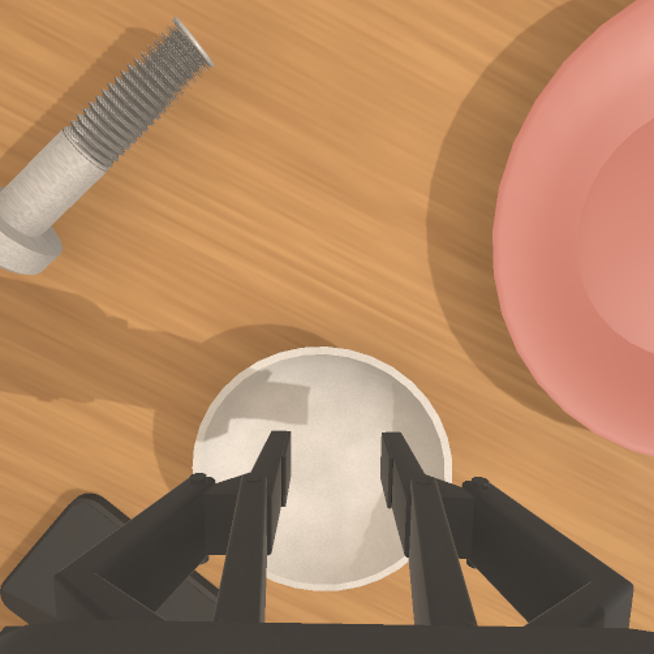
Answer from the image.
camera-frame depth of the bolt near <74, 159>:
174 mm
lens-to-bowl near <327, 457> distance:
211 mm
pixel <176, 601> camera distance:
219 mm
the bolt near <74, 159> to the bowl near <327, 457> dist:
154 mm
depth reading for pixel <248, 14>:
191 mm
